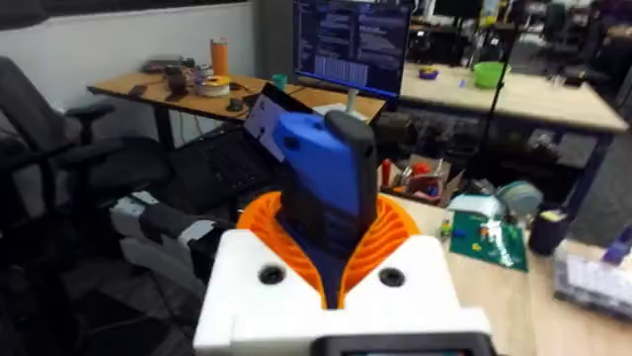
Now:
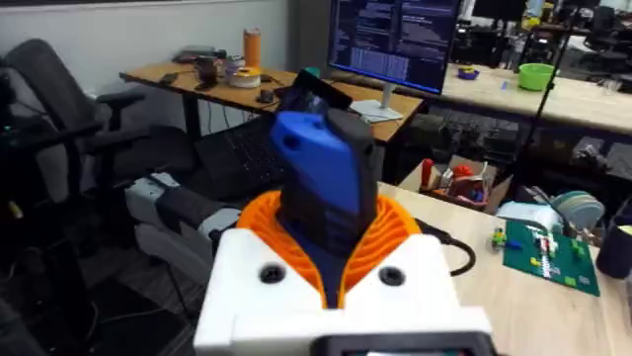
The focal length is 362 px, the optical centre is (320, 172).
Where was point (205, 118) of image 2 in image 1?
[177, 128]
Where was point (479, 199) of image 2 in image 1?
[434, 193]
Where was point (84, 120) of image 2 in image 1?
[55, 136]
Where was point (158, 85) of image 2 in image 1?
[127, 97]
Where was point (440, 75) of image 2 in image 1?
[397, 81]
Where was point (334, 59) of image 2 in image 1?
[299, 67]
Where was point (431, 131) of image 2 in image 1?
[397, 128]
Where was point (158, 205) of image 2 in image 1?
[141, 220]
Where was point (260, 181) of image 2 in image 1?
[234, 190]
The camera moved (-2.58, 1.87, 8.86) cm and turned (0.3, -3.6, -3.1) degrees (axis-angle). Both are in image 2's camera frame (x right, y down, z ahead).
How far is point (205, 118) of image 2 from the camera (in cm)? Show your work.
In image 1: (177, 128)
Lens distortion: small
Corrected for the turn = (177, 128) rotated by (-0.3, 3.6, 3.1) degrees = (205, 124)
Disparity in y = 124 − 118 = 6 px, too small to triangulate
Depth by eye ≈ 277.6 cm
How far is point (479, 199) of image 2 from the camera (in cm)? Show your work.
In image 1: (434, 193)
Lens distortion: small
Corrected for the turn = (434, 193) rotated by (-0.3, 3.6, 3.1) degrees = (458, 202)
Disparity in x = 458 − 479 = -21 px
Pixels from centre = 458 − 320 = 138 px
Depth = (focal length × move right − pixels from centre × move ahead) ÷ disparity = (362 × (-2.58) − 138 × 8.86) ÷ (-21) = (-933.96 − 1222.68) ÷ (-21) = -2156.64 ÷ (-21) = 102.7 cm
